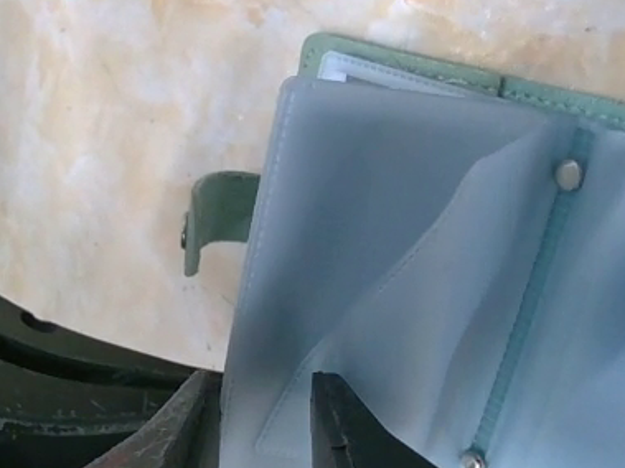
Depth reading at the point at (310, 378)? Depth: 5.9 in.
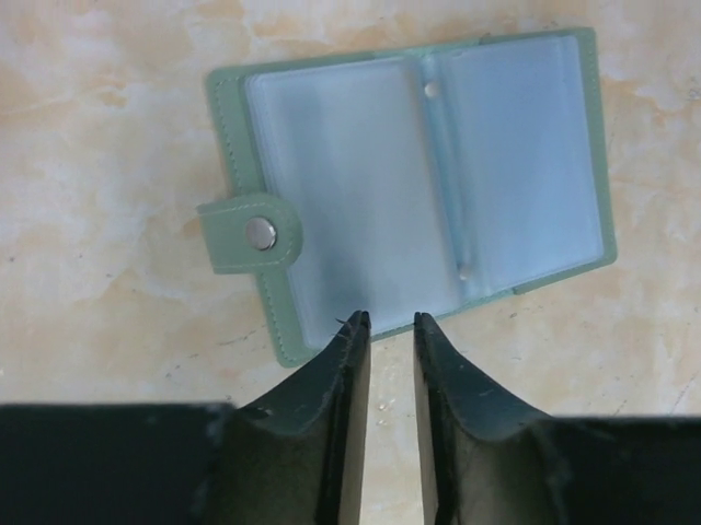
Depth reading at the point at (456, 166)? Depth: 7.3 in.
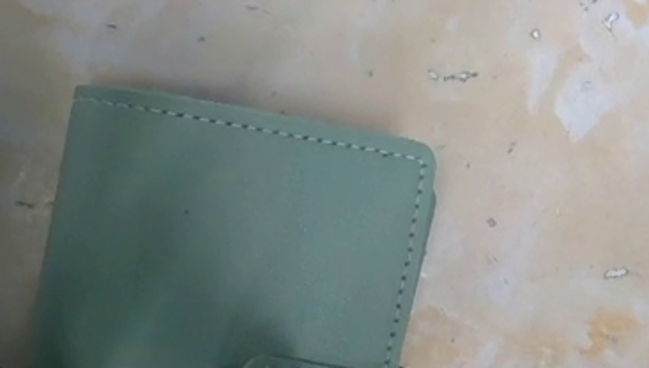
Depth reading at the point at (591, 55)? Depth: 7.3 in.
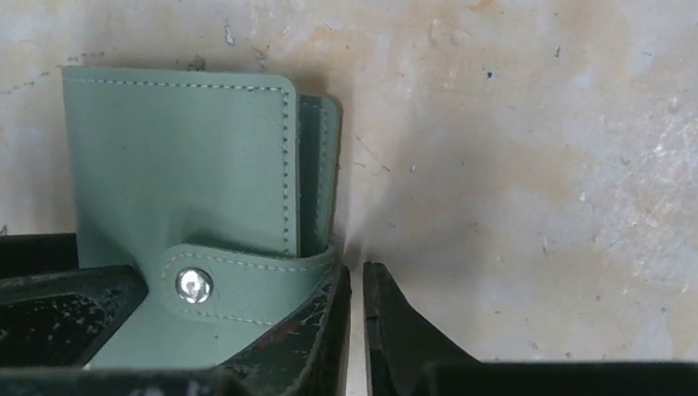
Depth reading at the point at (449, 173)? Depth: 5.5 in.
